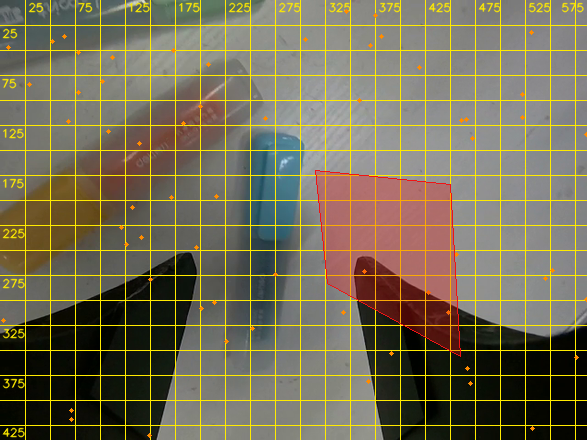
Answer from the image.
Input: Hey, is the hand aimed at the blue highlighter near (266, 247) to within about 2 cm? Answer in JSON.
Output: {"value": true}
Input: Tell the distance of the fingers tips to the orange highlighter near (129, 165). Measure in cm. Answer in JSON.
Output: {"value_cm": 6.8}
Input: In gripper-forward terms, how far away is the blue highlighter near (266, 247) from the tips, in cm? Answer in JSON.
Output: {"value_cm": 1.3}
